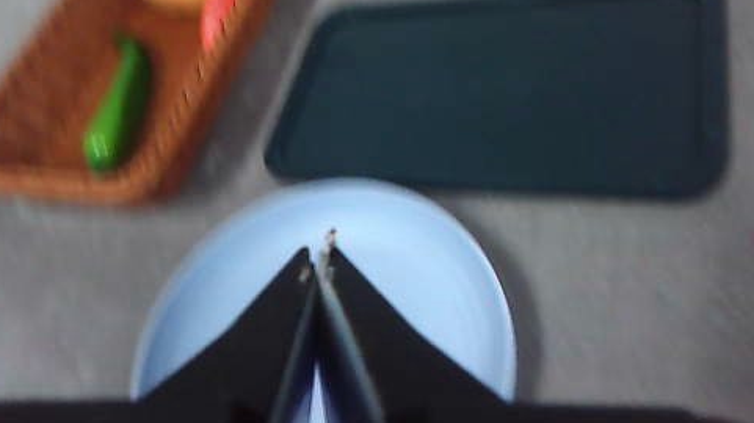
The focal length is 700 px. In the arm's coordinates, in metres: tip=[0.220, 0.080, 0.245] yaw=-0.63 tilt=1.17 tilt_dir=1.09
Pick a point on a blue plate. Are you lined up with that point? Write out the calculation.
Blue plate: at (431, 257)
Going straight down, the gripper lands: below the image
Error right in the image ≈ -0.011 m
Error up in the image ≈ 0.152 m
Image right, in the arm's axes = (cos(yaw), sin(yaw)) = (cos(-0.63), sin(-0.63)) = (0.808, -0.589)
Image up, in the arm's axes = (-sin(yaw), cos(yaw)) = (0.589, 0.808)
Move = error right × image right + error up × image up = -0.011 × (0.808, -0.589) + 0.152 × (0.589, 0.808) = (0.081, 0.129) m
Target = tip + move = (0.220, 0.080) + (0.081, 0.129) = (0.301, 0.209) m
Length of the move = √(0.081² + 0.129²) = 0.152 m
Lined up (within 0.02 m)? 0.152 ≥ 0.02, so no
